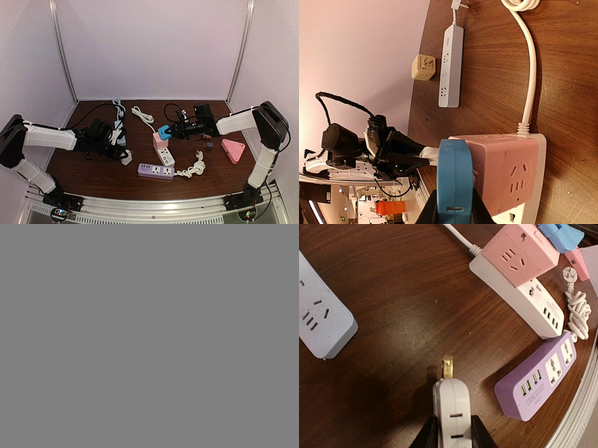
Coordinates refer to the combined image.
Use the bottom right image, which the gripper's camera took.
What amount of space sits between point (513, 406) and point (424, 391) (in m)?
0.092

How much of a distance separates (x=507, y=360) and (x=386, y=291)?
0.153 meters

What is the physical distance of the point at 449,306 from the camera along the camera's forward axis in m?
0.161

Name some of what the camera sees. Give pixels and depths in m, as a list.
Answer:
- white adapter (451,403): 0.080 m

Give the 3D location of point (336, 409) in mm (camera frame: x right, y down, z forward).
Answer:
(-102, 61, 104)

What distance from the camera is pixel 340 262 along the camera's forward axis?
122 mm

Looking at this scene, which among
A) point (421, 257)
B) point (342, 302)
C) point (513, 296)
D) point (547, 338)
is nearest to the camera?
point (342, 302)

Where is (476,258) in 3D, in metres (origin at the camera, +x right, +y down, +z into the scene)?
(0.028, -0.095, 0.164)

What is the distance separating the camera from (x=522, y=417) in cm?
13.9

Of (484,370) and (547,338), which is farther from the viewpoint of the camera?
(547,338)

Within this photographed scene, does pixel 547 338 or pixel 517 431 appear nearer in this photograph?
pixel 517 431

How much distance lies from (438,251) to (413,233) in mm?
42

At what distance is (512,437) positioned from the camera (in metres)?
0.166

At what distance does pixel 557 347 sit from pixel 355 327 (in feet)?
0.763

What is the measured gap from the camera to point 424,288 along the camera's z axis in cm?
15.4

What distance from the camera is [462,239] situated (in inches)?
6.87

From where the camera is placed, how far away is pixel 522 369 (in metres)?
0.166

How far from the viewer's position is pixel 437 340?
0.150 metres
